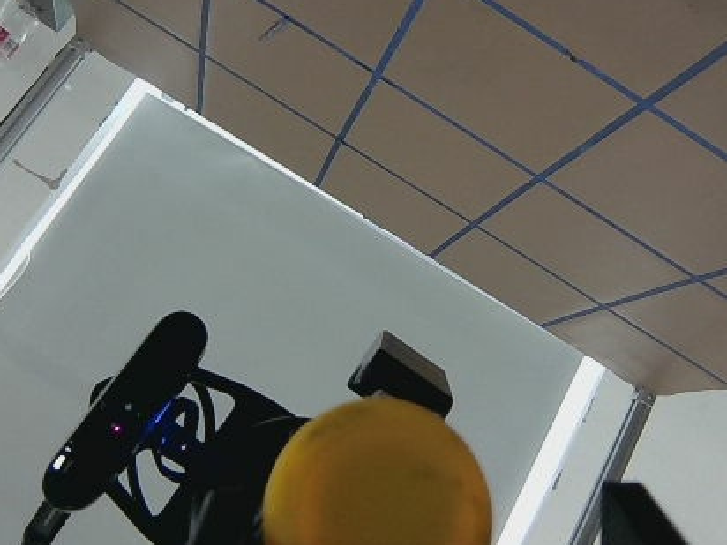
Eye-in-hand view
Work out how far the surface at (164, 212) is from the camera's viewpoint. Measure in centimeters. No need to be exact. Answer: about 249 cm
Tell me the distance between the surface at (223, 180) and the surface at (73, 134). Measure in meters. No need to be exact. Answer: about 0.47 m
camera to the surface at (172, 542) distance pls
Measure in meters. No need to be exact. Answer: about 0.31 m
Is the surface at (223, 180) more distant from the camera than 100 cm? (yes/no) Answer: yes
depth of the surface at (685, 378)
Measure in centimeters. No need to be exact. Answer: about 138 cm
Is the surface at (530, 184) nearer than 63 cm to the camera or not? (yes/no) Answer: no
